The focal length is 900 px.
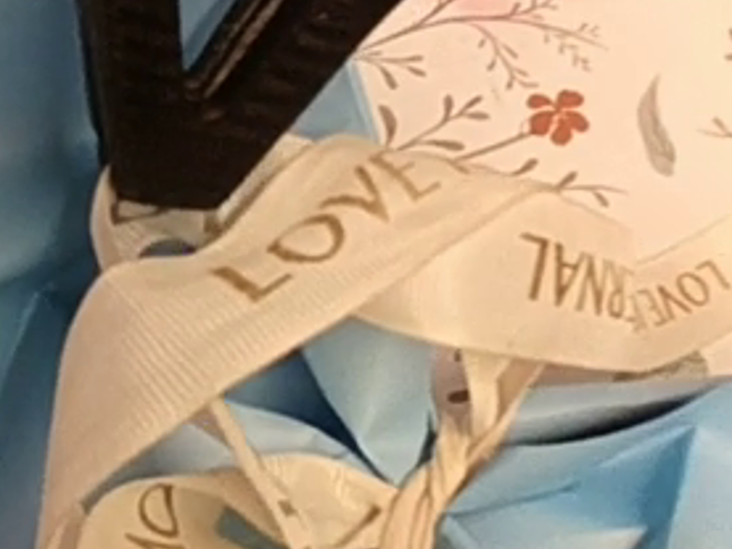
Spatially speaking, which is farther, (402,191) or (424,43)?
(424,43)

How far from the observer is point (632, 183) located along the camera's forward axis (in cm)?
22.9

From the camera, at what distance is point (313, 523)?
131 millimetres

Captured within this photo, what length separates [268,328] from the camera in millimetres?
99

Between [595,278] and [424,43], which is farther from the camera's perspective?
[424,43]

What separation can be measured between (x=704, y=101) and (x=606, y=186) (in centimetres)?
4.4

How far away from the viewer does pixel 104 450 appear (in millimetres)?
92

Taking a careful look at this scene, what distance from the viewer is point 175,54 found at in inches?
3.94

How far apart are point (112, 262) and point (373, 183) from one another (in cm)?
3.6

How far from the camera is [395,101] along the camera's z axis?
9.22 inches

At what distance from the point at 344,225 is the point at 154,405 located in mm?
33

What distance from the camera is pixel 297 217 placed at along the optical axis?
11.2 cm

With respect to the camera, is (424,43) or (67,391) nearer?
(67,391)

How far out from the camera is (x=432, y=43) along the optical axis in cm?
24.3

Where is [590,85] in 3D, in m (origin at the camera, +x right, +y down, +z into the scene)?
(0.063, -0.050, 0.240)

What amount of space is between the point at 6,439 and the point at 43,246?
0.105 feet

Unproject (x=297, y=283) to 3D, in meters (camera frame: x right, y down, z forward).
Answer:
(-0.008, 0.001, 0.103)

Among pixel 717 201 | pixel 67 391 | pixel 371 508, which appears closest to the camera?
pixel 67 391

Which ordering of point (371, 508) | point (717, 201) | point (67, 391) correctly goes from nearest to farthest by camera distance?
point (67, 391) < point (371, 508) < point (717, 201)

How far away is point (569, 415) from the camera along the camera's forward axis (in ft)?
0.49

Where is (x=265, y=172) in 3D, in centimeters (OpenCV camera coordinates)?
(-1.3, -1.4, 12.0)

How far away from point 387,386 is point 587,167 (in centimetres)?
11.4

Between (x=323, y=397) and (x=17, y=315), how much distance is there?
52 mm
